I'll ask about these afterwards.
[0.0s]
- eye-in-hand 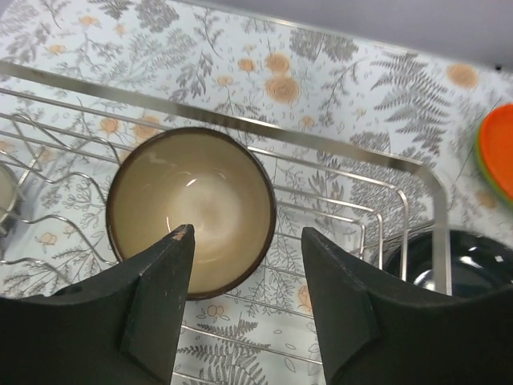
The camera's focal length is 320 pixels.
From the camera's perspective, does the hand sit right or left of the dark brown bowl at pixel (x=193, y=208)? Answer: right
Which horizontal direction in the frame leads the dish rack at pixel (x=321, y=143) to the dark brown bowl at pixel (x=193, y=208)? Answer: left
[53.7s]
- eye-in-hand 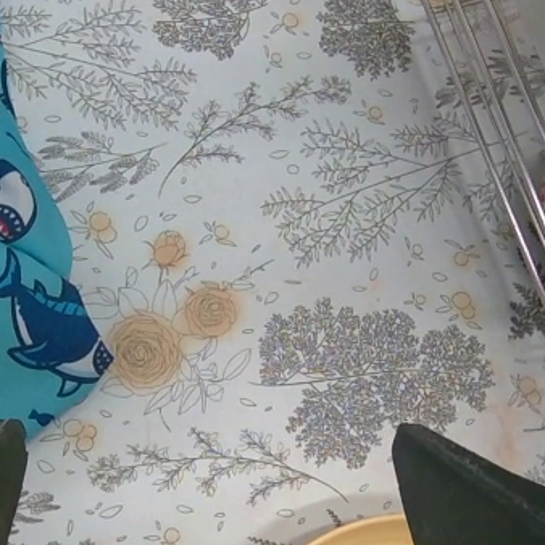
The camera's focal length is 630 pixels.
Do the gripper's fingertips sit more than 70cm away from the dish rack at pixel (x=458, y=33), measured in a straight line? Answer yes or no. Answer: no
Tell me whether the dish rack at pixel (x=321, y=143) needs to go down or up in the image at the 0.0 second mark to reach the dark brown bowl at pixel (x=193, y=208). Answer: down
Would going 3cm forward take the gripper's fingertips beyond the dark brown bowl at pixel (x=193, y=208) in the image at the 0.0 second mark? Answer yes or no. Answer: no
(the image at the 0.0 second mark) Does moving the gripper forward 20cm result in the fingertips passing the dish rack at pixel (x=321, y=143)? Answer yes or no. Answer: yes
